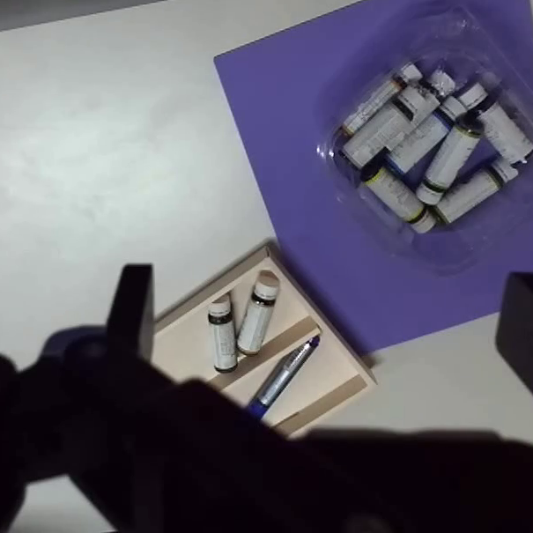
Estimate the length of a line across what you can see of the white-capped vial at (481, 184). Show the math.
Actual size ≈ 7.4 cm
Edges: (437, 215), (510, 165)
Size in pixels = sqrt((510 - 437)^2 + (215 - 165)^2) = 88 px
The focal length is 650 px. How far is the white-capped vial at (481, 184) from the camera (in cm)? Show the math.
Depth = focal length * actual size / size in pixels = 650 * 7.4 / 88 = 54.7 cm
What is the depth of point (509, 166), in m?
0.56
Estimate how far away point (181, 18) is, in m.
0.54
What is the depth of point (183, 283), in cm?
62.4
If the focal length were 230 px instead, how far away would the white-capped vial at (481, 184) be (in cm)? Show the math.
Depth = focal length * actual size / size in pixels = 230 * 7.4 / 88 = 19.3 cm
